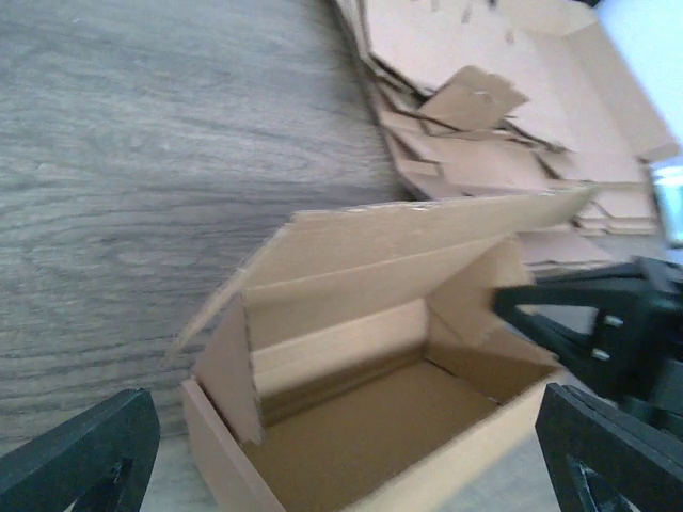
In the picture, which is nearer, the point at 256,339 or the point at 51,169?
the point at 256,339

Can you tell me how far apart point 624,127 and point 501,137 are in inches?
12.47

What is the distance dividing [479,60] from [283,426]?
0.52 m

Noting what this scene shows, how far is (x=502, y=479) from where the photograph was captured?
0.993 ft

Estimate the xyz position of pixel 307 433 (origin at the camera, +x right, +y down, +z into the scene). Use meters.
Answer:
(-0.021, 0.096, 0.230)

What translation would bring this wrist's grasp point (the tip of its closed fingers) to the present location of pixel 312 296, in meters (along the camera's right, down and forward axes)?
(-0.016, -0.018, 0.096)

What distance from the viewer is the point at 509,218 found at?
21.7 centimetres

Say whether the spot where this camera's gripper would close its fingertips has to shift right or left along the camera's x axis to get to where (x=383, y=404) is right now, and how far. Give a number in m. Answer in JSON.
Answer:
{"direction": "right", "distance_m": 0.023}

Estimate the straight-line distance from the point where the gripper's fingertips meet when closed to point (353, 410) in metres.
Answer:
0.17

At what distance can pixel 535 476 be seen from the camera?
31.7cm

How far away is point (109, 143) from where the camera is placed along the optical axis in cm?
28.1

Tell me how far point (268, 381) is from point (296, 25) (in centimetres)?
37.7

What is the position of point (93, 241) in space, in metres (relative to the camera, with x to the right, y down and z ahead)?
(-0.151, -0.011, 0.248)

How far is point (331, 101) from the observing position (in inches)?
16.11

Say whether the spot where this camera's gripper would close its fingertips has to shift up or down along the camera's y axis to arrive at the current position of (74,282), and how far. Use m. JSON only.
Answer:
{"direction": "up", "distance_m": 0.022}

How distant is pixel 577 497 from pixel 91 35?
399 millimetres

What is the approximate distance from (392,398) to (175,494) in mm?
132

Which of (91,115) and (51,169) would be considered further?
(91,115)

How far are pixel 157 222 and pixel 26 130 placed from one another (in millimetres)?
97

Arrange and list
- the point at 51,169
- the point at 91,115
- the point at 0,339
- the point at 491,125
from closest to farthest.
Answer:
1. the point at 0,339
2. the point at 51,169
3. the point at 91,115
4. the point at 491,125

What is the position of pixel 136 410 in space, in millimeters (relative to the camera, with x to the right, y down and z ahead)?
(-44, 31, 86)

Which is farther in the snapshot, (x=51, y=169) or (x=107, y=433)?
(x=51, y=169)

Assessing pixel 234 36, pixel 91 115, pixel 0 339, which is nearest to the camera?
pixel 0 339

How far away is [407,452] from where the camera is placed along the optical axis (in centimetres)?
21.7

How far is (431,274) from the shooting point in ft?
0.82

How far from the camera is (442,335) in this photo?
11.78 inches

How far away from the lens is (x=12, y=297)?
0.22 metres
